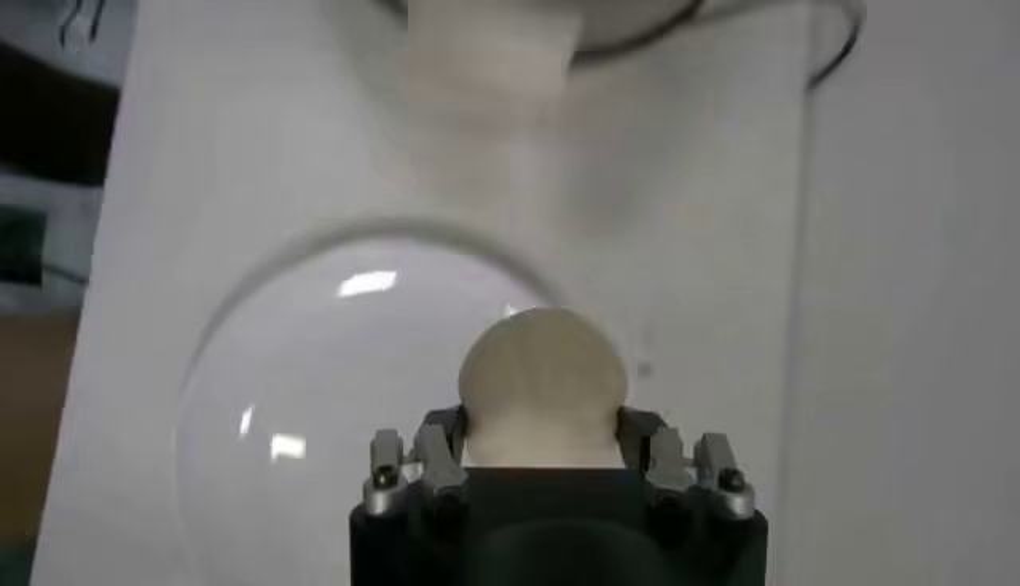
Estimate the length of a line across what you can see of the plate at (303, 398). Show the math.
Actual size ≈ 27.8 cm
Opposite edges: (210, 558), (431, 243)
Size in the image = √((431 - 210)² + (558 - 243)²) = 385 px
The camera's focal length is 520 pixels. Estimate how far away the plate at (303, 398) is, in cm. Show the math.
Distance = focal length × actual size / size in the image = 520 × 27.8 / 385 = 37.5 cm
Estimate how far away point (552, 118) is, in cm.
45.5
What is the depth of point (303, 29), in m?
0.416
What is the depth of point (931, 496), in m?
0.511
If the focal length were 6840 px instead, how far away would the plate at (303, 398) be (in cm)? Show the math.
Distance = focal length × actual size / size in the image = 6840 × 27.8 / 385 = 493.9 cm
